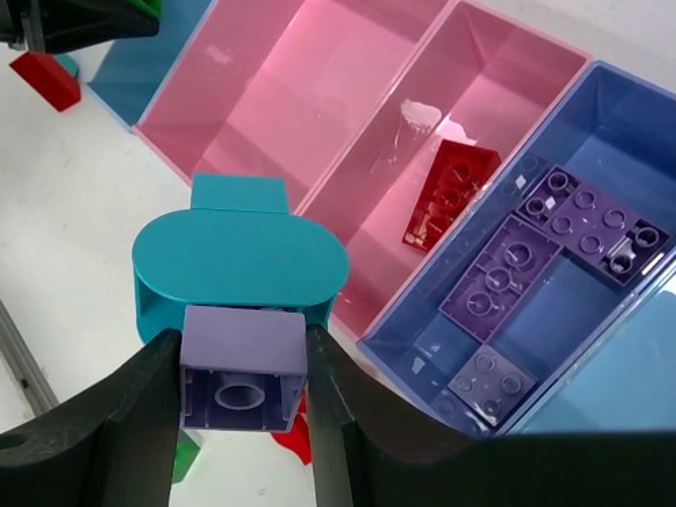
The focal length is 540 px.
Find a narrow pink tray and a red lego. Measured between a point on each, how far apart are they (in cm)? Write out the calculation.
Narrow pink tray: pixel (310, 33), depth: about 39.1 cm
Red lego: pixel (41, 71), depth: about 50.6 cm
Gap across the image: about 24.5 cm
Depth gap = 50.6 - 39.1 = 11.5 cm
Total distance = sqrt(gap across the image^2 + depth gap^2) = sqrt(24.5^2 + 11.5^2) = 27.1 cm
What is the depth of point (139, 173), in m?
0.473
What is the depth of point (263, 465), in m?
0.368
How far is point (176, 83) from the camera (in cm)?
37.2
